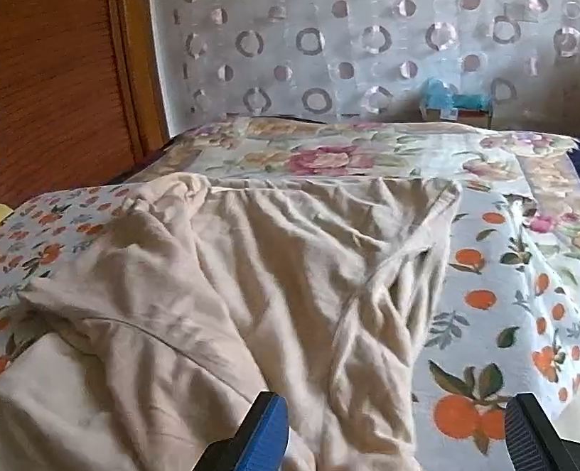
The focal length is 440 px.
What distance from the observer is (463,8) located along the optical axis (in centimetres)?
170.3

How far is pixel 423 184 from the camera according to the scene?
376 mm

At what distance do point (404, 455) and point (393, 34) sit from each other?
2036 millimetres

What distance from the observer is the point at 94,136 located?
4.169 feet

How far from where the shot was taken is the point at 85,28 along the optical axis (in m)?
1.15

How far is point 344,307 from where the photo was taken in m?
0.25

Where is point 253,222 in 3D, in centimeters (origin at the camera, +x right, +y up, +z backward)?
(-3.2, 1.2, -38.4)

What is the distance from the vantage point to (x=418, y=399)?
0.700 feet

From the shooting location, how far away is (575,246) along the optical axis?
72.7 centimetres

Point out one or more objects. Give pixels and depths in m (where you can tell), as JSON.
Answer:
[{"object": "beige garment", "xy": [256, 303], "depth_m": 0.280}, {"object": "bed", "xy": [541, 396]}]

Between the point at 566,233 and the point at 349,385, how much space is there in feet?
2.54

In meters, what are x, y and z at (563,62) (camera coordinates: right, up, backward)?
(1.170, 0.840, -1.619)

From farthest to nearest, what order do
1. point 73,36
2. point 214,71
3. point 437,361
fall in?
1. point 214,71
2. point 73,36
3. point 437,361

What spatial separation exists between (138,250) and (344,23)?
1.92 metres

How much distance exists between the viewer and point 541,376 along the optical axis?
0.21 metres

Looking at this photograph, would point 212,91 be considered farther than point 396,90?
Yes

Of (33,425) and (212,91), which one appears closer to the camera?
(33,425)

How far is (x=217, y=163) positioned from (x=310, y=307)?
111.1cm
